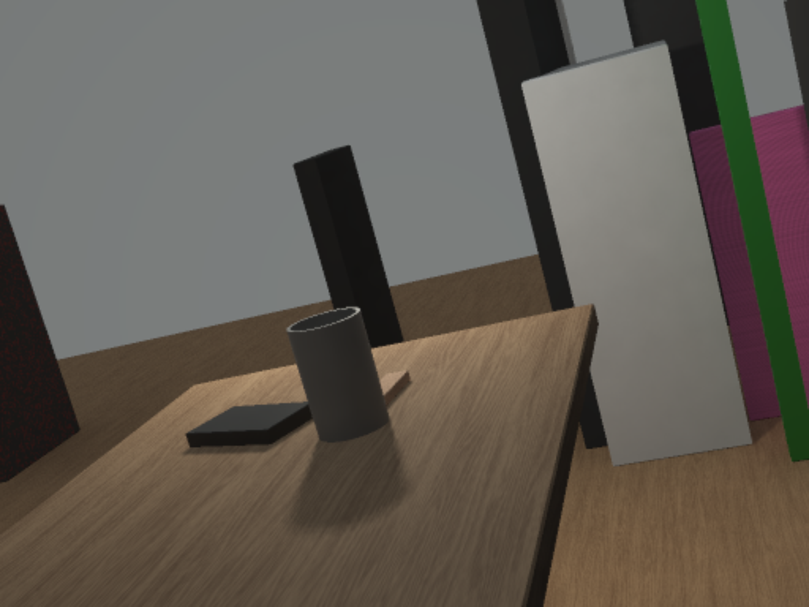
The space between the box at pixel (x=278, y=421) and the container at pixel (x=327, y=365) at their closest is 4.6 centimeters.
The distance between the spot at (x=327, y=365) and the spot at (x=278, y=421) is 12.4 centimeters.
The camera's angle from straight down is 79 deg.
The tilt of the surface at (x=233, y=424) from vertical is 89 deg.
